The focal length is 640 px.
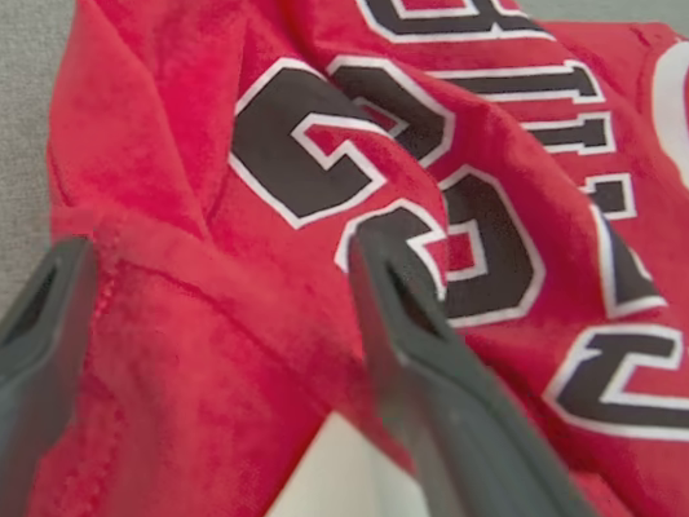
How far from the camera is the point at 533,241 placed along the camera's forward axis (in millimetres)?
159

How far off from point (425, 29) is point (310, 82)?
0.115 feet

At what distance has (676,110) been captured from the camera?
0.236 metres

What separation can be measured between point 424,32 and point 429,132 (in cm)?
2.8

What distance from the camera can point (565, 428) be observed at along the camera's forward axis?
0.478 feet

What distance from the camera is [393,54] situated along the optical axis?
0.165 m

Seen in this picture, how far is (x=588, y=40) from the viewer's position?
254mm

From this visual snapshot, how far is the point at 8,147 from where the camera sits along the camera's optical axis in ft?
0.551

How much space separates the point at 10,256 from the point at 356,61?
0.100 m

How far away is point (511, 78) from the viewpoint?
180 millimetres

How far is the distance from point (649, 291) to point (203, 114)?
0.103 metres

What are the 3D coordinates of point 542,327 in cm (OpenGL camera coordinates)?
(4.3, -1.5, -15.4)

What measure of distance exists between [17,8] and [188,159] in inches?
5.05

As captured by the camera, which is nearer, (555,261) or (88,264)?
(88,264)

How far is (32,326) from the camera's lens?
0.082 m

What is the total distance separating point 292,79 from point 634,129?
0.112m

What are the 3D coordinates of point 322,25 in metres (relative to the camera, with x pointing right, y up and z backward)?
(-0.005, 0.060, -0.160)

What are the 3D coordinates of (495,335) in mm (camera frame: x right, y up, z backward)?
(33, -17, -154)

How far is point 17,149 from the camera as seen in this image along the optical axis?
16.8 centimetres
